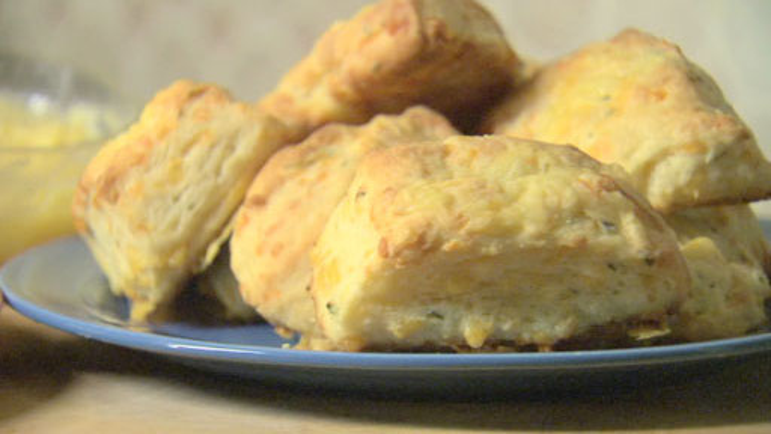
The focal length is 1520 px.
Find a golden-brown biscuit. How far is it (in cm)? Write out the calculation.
Position in the image: (490, 250)
Opposite edges: (312, 253), (676, 247)
Apparent span = sqrt((676 - 312)^2 + (253 - 247)^2) = 364 px
Physical span: about 7.0 cm
Distance from the camera = focal length * physical span / apparent span = 1520 * 7.0 / 364 = 29.2 cm
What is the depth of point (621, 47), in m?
0.372
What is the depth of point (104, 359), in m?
0.352
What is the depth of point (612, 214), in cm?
29.3
